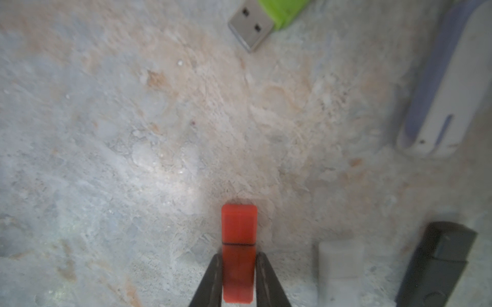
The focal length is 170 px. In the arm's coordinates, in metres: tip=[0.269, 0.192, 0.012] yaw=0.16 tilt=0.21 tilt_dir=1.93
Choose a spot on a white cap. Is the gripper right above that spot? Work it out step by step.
White cap: at (340, 267)
Where the gripper would land: (240, 261)
Offset right in the picture ~ 0.055 m
Offset up in the picture ~ -0.002 m
Picture right, in the arm's axes = (cos(yaw), sin(yaw)) = (cos(0.16), sin(0.16)) = (0.987, 0.159)
Picture up, in the arm's axes = (-sin(yaw), cos(yaw)) = (-0.159, 0.987)
Move = offset right * picture right + offset up * picture up = 0.055 * (0.987, 0.159) + (-0.002) * (-0.159, 0.987) = (0.055, 0.007) m
New position = tip + move = (0.269, 0.192) + (0.055, 0.007) = (0.324, 0.199) m
Length of the move = sqrt(0.055**2 + 0.007**2) = 0.055 m
Lined up (within 0.02 m)? 0.055 >= 0.02, so no
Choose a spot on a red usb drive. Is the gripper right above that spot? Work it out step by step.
Red usb drive: at (238, 271)
Where the gripper would land: (240, 261)
Offset right in the picture ~ 0.000 m
Offset up in the picture ~ 0.002 m
Picture right, in the arm's axes = (cos(yaw), sin(yaw)) = (cos(0.16), sin(0.16)) = (0.987, 0.159)
Picture up, in the arm's axes = (-sin(yaw), cos(yaw)) = (-0.159, 0.987)
Move = offset right * picture right + offset up * picture up = 0.000 * (0.987, 0.159) + 0.002 * (-0.159, 0.987) = (0.000, 0.002) m
New position = tip + move = (0.269, 0.192) + (0.000, 0.002) = (0.269, 0.194) m
Length of the move = sqrt(0.000**2 + 0.002**2) = 0.002 m
Lined up (within 0.02 m)? 0.002 < 0.02, so yes
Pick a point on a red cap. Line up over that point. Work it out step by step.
Red cap: at (238, 223)
Where the gripper would land: (240, 261)
Offset right in the picture ~ 0.000 m
Offset up in the picture ~ 0.026 m
Picture right, in the arm's axes = (cos(yaw), sin(yaw)) = (cos(0.16), sin(0.16)) = (0.987, 0.159)
Picture up, in the arm's axes = (-sin(yaw), cos(yaw)) = (-0.159, 0.987)
Move = offset right * picture right + offset up * picture up = 0.000 * (0.987, 0.159) + 0.026 * (-0.159, 0.987) = (-0.004, 0.026) m
New position = tip + move = (0.269, 0.192) + (-0.004, 0.026) = (0.265, 0.218) m
Length of the move = sqrt((-0.004)**2 + 0.026**2) = 0.026 m
Already lined up (within 0.02 m)? 0.026 >= 0.02, so no
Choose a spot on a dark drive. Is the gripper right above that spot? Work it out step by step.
Dark drive: at (436, 265)
Where the gripper would land: (240, 261)
Offset right in the picture ~ 0.096 m
Offset up in the picture ~ 0.008 m, after correcting for the viewing angle (in raw pixels, the point is below the landing spot)
Picture right, in the arm's axes = (cos(yaw), sin(yaw)) = (cos(0.16), sin(0.16)) = (0.987, 0.159)
Picture up, in the arm's axes = (-sin(yaw), cos(yaw)) = (-0.159, 0.987)
Move = offset right * picture right + offset up * picture up = 0.096 * (0.987, 0.159) + 0.008 * (-0.159, 0.987) = (0.093, 0.023) m
New position = tip + move = (0.269, 0.192) + (0.093, 0.023) = (0.362, 0.215) m
Length of the move = sqrt(0.093**2 + 0.023**2) = 0.096 m
Lined up (within 0.02 m)? 0.096 >= 0.02, so no
